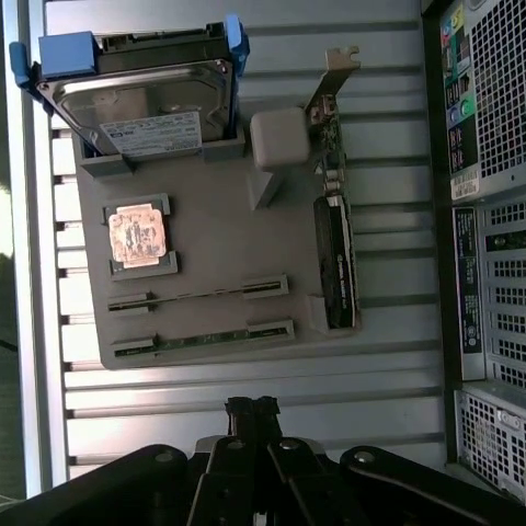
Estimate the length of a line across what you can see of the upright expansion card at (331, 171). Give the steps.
True span ~ 18.6 cm
Endpoints: (330, 328), (332, 50)
Span in pixels = sqrt((332 - 330)**2 + (328 - 50)**2) = 278 px
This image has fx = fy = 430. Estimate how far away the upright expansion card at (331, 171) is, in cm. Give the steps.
Depth = focal length * true span / span in pixels = 430 * 18.6 / 278 = 28.8 cm
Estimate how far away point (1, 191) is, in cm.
119.5
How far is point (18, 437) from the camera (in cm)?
118.5
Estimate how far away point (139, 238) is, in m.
0.346
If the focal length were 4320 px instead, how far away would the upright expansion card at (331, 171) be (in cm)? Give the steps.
Depth = focal length * true span / span in pixels = 4320 * 18.6 / 278 = 289.0 cm
